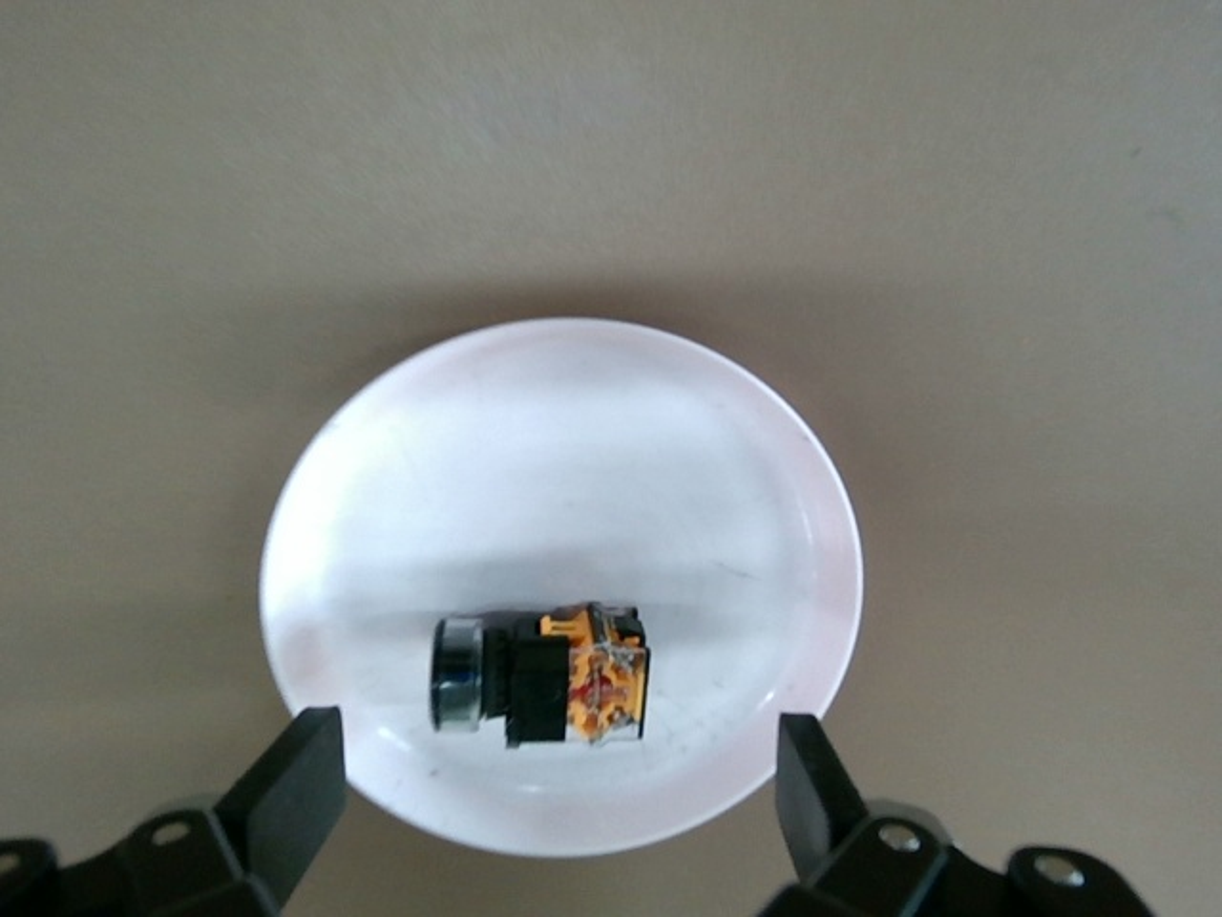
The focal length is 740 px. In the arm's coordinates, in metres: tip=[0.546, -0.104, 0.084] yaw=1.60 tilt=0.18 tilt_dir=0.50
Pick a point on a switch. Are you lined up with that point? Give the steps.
Switch: at (545, 677)
Going straight down, the gripper lands at: (559, 573)
Offset right in the picture ≈ -0.006 m
Offset up in the picture ≈ -0.022 m
Picture right, in the arm's axes = (cos(yaw), sin(yaw)) = (cos(1.60), sin(1.60)) = (-0.029, 1.000)
Picture up, in the arm's axes = (-sin(yaw), cos(yaw)) = (-1.000, -0.029)
Move = offset right × picture right + offset up × picture up = -0.006 × (-0.029, 1.000) + (-0.022) × (-1.000, -0.029) = (0.022, -0.005) m
Target = tip + move = (0.546, -0.104) + (0.022, -0.005) = (0.568, -0.109) m
Length of the move = √(0.022² + (-0.005)²) = 0.023 m
Lined up (within 0.02 m)? 0.023 ≥ 0.02, so no
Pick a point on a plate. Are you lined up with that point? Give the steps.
Plate: at (556, 461)
Going straight down, the gripper lands at: (559, 573)
Offset right in the picture ≈ 0.001 m
Offset up in the picture ≈ 0.039 m
Picture right, in the arm's axes = (cos(yaw), sin(yaw)) = (cos(1.60), sin(1.60)) = (-0.029, 1.000)
Picture up, in the arm's axes = (-sin(yaw), cos(yaw)) = (-1.000, -0.029)
Move = offset right × picture right + offset up × picture up = 0.001 × (-0.029, 1.000) + 0.039 × (-1.000, -0.029) = (-0.039, 0.000) m
Target = tip + move = (0.546, -0.104) + (-0.039, 0.000) = (0.507, -0.104) m
Length of the move = √((-0.039)² + 0.000²) = 0.039 m
Lined up (within 0.02 m)? 0.039 ≥ 0.02, so no
